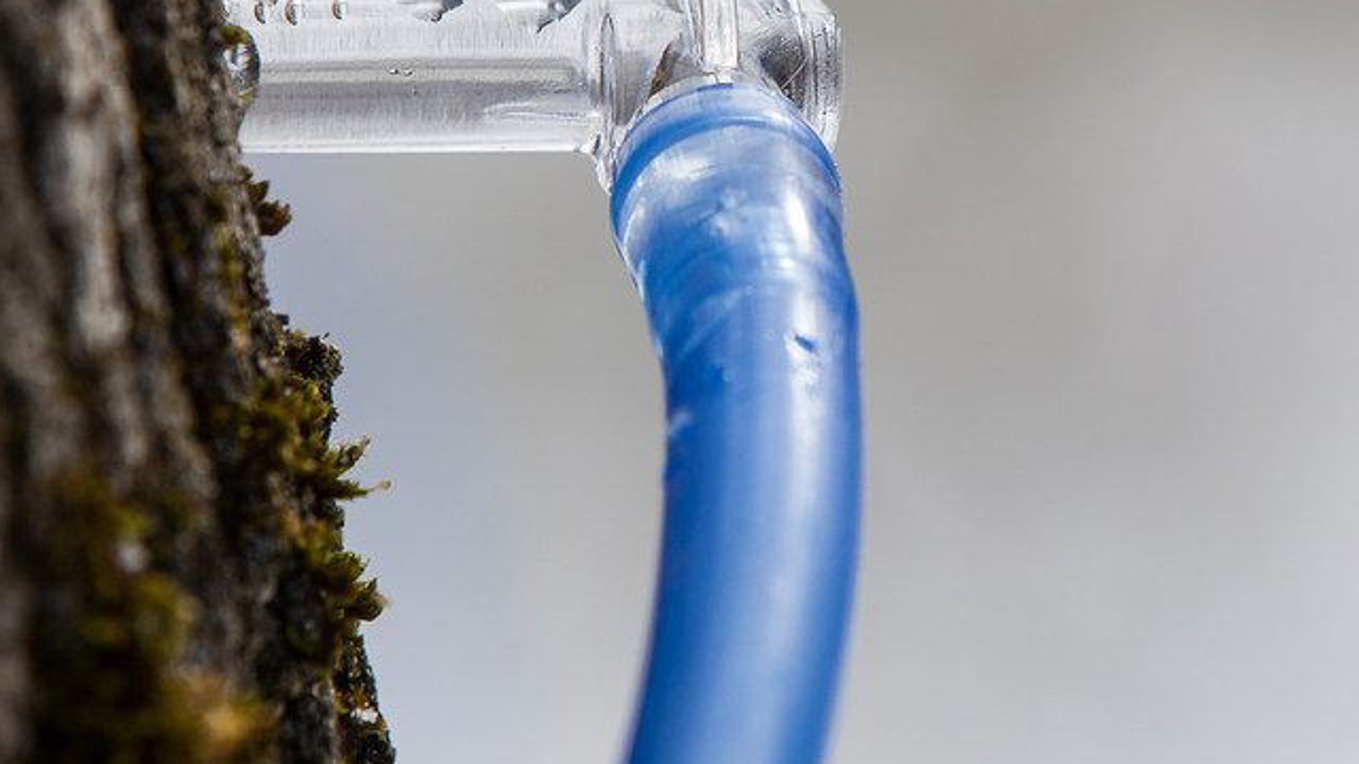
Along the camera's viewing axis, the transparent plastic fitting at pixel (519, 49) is 155 mm out.
